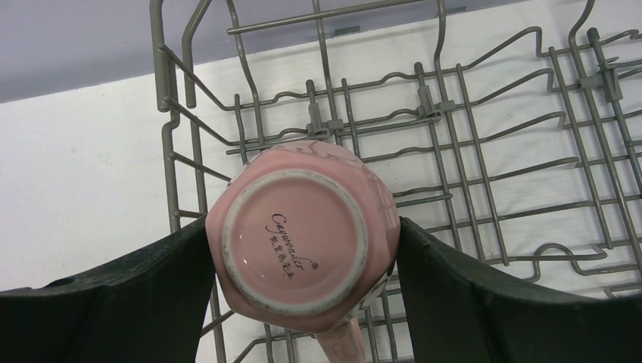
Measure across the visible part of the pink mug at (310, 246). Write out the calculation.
True span ≈ 6.4 cm
Edges: (207, 216), (391, 271)
Span in pixels = sqrt((391 - 207)^2 + (271 - 216)^2) = 192 px
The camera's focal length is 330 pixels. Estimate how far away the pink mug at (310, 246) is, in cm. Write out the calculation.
Distance from the camera = focal length * true span / span in pixels = 330 * 6.4 / 192 = 11.0 cm
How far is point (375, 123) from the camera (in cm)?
25.1
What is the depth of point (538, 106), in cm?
24.1
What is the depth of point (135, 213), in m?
0.257
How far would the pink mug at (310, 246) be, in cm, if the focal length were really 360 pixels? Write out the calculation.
Distance from the camera = focal length * true span / span in pixels = 360 * 6.4 / 192 = 12.0 cm
